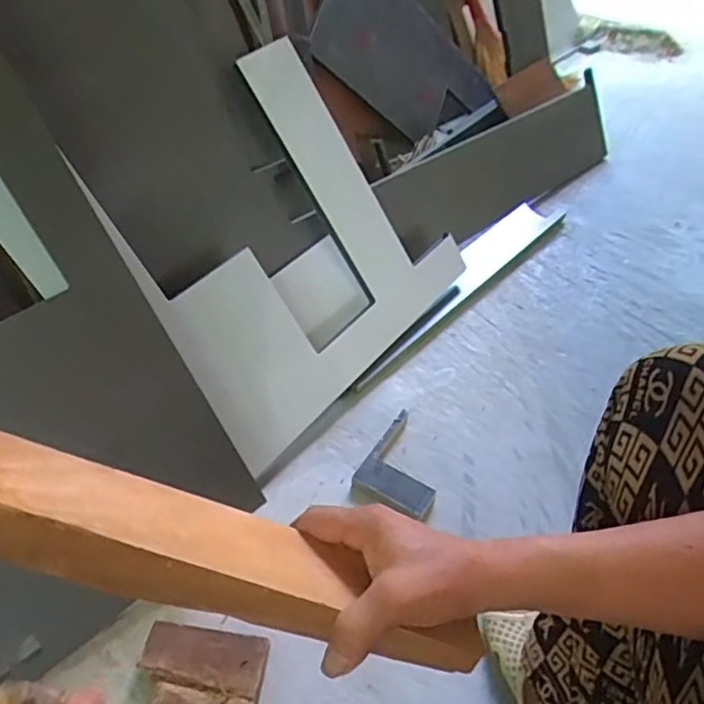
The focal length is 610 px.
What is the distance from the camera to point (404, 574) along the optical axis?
334 millimetres

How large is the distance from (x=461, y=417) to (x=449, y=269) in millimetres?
260

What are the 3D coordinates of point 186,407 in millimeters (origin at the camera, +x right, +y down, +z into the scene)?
(-184, 62, 676)

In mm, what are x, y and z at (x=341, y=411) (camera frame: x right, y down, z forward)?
(-14, 84, 852)

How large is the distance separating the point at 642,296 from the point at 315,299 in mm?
581

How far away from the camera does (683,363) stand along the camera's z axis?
42.8 cm

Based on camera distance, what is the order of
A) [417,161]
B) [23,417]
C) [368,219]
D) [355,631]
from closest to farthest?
[355,631], [23,417], [368,219], [417,161]

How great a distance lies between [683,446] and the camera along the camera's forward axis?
40.0 cm

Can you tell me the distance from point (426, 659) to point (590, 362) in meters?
0.684

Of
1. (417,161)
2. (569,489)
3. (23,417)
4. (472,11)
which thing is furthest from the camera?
(472,11)

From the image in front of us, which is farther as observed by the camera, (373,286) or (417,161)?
(417,161)

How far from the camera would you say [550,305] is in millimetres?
1035

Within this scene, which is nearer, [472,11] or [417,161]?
[417,161]

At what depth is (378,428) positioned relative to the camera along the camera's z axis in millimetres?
842

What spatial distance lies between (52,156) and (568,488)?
2.263ft

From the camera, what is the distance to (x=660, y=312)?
101.9 centimetres

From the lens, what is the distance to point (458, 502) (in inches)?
30.02

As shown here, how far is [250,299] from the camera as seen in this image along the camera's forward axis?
78.6 cm

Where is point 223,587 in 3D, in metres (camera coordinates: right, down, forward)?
(-0.069, 0.127, 0.327)

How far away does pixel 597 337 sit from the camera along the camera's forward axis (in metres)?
0.981

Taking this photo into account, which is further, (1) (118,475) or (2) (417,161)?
(2) (417,161)

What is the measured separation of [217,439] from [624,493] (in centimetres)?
44.0

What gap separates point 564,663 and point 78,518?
422 millimetres
